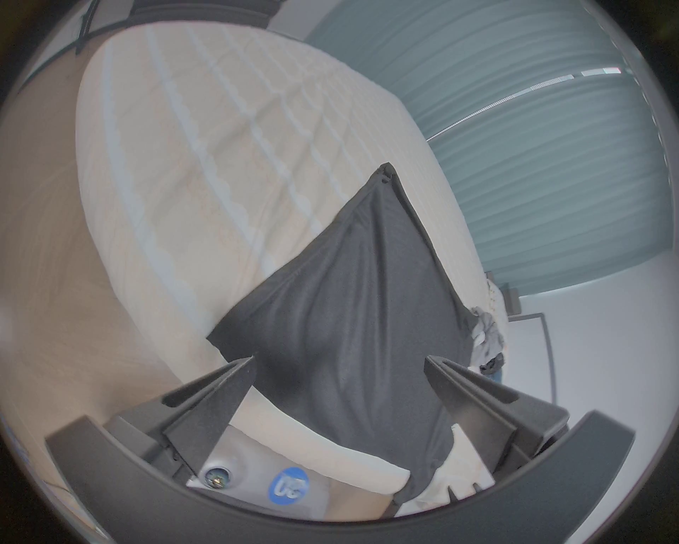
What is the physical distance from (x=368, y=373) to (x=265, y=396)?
0.398ft

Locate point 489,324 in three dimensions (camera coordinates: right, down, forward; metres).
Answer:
(0.596, 0.210, 0.582)

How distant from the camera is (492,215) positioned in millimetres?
1203

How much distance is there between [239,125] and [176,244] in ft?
0.496

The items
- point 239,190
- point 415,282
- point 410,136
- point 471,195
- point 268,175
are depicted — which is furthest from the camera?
point 471,195

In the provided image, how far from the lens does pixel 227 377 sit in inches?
2.66

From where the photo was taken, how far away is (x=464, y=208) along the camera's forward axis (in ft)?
4.322

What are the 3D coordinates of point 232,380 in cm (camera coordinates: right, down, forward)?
(-4.9, 5.0, 7.0)

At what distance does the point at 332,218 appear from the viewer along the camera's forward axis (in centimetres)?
22.2

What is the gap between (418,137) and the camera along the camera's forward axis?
80.3cm

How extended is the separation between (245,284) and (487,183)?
5.647 feet

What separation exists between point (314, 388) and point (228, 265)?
13.3cm

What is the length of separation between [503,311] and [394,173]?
4.405 feet

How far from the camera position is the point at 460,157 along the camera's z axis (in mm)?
1119

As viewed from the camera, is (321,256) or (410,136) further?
(410,136)

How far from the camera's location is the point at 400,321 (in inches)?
10.37

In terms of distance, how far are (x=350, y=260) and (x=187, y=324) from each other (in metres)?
0.177

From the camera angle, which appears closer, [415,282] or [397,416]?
[397,416]

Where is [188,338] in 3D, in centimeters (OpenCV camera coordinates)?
(-11.2, 5.0, 10.8)

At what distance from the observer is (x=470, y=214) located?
1310 mm

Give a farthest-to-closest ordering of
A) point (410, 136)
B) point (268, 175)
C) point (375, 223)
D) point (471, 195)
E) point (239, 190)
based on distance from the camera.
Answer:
point (471, 195)
point (410, 136)
point (375, 223)
point (268, 175)
point (239, 190)

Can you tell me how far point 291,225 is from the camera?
0.181 m

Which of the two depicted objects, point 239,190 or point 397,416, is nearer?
point 239,190
